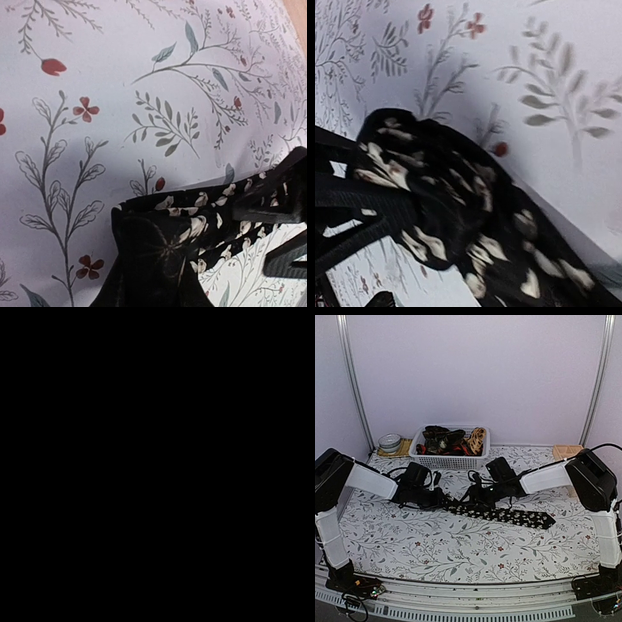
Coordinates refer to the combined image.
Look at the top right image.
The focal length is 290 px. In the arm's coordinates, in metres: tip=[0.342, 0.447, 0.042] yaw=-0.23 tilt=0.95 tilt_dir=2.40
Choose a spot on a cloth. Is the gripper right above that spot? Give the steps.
Cloth: at (446, 205)
Spot straight below the gripper: (508, 283)
Gap right in the picture ≈ -0.013 m
Gap up in the picture ≈ 0.033 m
Picture right, in the arm's axes = (cos(yaw), sin(yaw)) = (cos(-0.23), sin(-0.23)) = (0.974, -0.228)
Picture up, in the arm's axes = (-sin(yaw), cos(yaw)) = (0.228, 0.974)
Move = gap right · picture right + gap up · picture up = -0.013 · (0.974, -0.228) + 0.033 · (0.228, 0.974) = (-0.005, 0.035) m
Target = tip + move = (0.342, 0.447) + (-0.005, 0.035) = (0.337, 0.482) m
Length of the move = √((-0.005)² + 0.035²) = 0.035 m
Lined up (within 0.02 m)? 0.035 ≥ 0.02, so no
